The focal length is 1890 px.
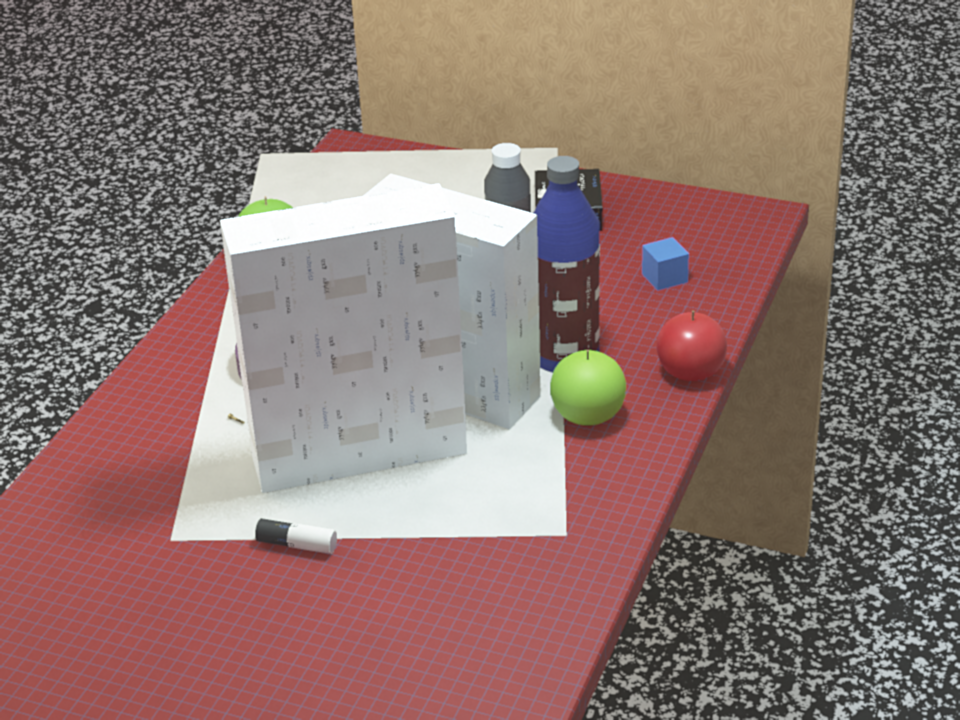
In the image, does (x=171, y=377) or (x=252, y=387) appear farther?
(x=171, y=377)

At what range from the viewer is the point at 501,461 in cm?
176.0

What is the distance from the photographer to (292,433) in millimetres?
1705

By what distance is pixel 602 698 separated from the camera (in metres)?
2.35

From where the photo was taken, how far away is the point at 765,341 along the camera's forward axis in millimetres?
2372

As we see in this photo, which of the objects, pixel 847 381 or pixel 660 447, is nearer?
pixel 660 447

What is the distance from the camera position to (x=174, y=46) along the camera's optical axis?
3.88m

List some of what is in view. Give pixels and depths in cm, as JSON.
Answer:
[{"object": "box", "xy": [348, 335], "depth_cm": 166.0}, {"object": "bottle", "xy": [567, 267], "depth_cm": 179.5}]

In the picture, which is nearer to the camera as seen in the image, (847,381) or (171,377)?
(171,377)

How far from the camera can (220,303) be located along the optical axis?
6.540ft

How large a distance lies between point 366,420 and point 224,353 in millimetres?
261

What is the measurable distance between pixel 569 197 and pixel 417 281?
0.20m

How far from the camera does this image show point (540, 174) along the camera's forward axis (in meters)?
2.13

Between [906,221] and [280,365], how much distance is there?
5.990ft

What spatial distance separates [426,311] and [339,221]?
0.12 m

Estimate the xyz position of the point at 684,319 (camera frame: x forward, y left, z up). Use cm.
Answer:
(182.9, -19.8, 3.9)

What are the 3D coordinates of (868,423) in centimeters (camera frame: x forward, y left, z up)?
(277.9, -57.0, -9.3)

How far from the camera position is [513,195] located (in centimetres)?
199.7
